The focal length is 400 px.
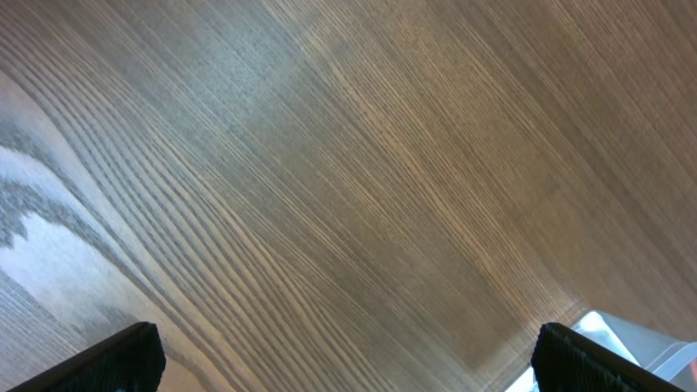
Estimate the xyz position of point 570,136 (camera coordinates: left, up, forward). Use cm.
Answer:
(-19.0, 5.1, 33.6)

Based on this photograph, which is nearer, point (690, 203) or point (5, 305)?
point (5, 305)

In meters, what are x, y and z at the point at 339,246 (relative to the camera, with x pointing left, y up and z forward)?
(0.007, -0.041, 0.314)

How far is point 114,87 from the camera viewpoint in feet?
0.928

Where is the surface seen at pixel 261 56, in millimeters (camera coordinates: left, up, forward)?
(65, 104, 296)

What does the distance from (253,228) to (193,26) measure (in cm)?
15.5

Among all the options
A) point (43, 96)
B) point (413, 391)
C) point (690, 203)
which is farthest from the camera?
point (690, 203)

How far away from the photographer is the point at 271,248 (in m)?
0.306

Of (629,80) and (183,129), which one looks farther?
(629,80)

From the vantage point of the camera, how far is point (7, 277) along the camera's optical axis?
11.08 inches

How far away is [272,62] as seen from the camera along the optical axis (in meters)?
0.297

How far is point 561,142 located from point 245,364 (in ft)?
1.050

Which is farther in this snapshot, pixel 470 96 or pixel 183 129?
pixel 470 96

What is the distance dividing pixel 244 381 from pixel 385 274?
0.462 ft

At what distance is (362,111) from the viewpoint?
30.9 centimetres

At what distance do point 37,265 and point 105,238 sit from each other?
0.050 metres

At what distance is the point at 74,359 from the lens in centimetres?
7.2

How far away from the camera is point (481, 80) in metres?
0.321

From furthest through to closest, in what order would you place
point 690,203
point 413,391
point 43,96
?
point 690,203 > point 413,391 > point 43,96

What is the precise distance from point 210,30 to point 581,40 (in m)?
0.301

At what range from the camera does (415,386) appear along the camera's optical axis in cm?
33.2

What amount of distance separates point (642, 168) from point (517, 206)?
0.126 m

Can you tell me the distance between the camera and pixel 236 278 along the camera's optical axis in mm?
304
